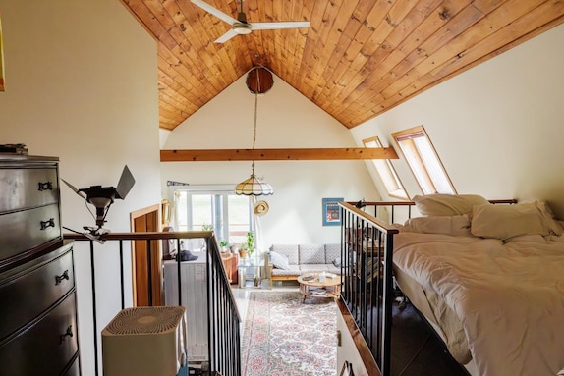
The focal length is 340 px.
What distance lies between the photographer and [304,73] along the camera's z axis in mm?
5669

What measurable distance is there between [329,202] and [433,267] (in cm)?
595

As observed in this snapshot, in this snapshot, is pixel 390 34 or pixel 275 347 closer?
pixel 390 34

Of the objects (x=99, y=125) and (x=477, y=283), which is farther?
(x=99, y=125)

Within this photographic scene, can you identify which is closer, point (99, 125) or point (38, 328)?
point (38, 328)

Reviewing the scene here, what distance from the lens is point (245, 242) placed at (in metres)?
7.79

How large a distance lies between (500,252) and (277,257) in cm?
551

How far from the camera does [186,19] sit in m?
3.47

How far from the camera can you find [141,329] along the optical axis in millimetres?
1420

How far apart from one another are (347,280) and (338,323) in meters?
0.48

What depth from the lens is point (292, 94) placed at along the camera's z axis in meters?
7.25

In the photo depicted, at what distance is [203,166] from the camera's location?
7.52 meters

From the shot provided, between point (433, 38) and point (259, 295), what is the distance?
5.56m

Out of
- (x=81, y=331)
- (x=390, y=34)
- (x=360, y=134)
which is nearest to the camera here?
(x=81, y=331)

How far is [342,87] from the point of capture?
16.4 ft

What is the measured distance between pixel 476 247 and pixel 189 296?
3.52 metres

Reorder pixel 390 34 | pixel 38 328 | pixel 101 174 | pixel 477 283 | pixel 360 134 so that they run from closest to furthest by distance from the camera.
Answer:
1. pixel 38 328
2. pixel 477 283
3. pixel 101 174
4. pixel 390 34
5. pixel 360 134

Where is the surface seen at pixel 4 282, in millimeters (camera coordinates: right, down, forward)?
(-836, 284, 1010)

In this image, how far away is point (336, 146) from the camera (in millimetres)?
7417

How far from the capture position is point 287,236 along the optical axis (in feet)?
25.3

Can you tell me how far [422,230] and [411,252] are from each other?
1.71 feet

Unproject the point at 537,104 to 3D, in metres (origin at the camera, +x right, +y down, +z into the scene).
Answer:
(1.88, -0.61, 2.51)

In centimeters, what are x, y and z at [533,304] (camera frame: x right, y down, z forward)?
(98, 46, 134)
